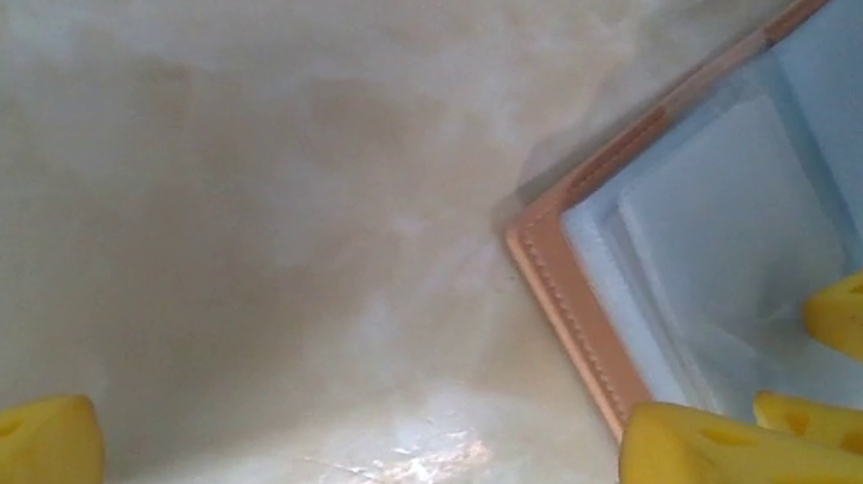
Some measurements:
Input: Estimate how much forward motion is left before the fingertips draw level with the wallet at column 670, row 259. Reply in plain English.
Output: The fingertips would draw level with the wallet at column 670, row 259 after a forward move of 7.0 cm.
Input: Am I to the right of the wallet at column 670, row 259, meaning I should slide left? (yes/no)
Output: no
